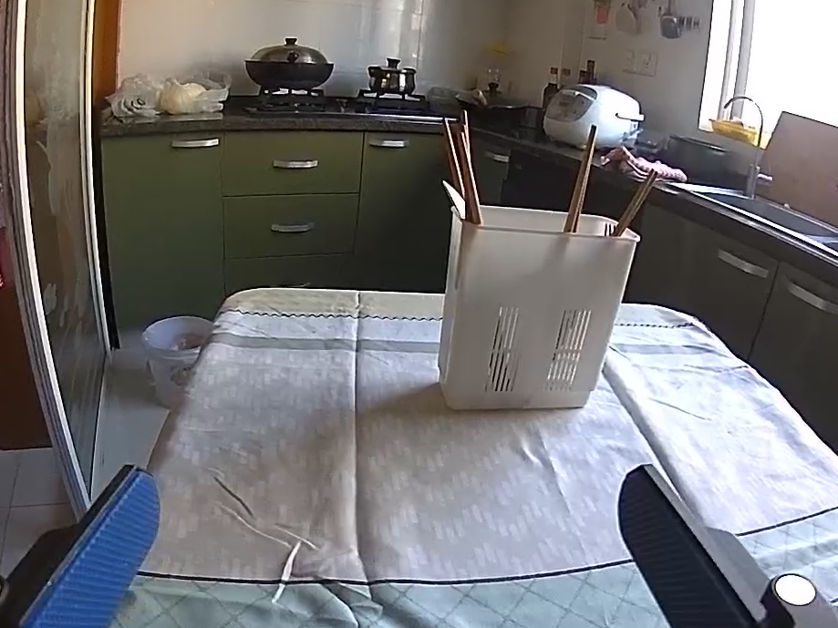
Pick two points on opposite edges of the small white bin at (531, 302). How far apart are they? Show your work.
Real span ≈ 16.5 cm
Edges: (529, 407), (546, 212)
Apparent span = sqrt((546 - 529)^2 + (407 - 212)^2) = 196 px
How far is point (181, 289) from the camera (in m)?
1.85
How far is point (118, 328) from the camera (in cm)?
183.0
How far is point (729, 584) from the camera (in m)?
0.07
